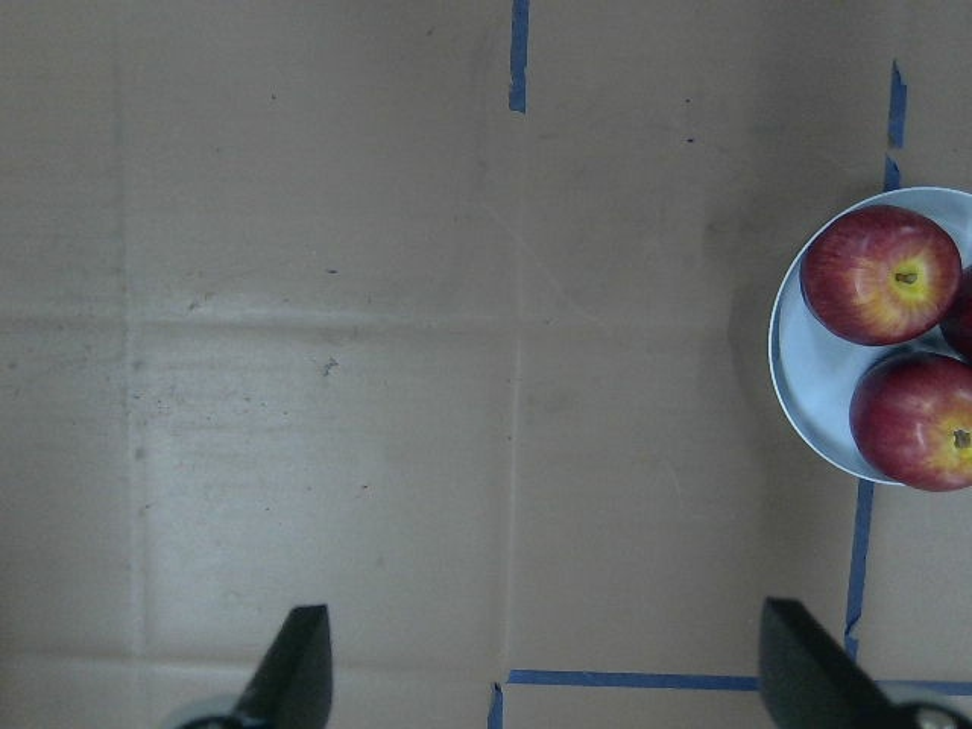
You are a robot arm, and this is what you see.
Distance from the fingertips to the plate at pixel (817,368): 13.8 inches.
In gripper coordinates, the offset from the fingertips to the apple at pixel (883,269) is 7.8 inches to the right, 3.5 inches up and 8.9 inches forward.
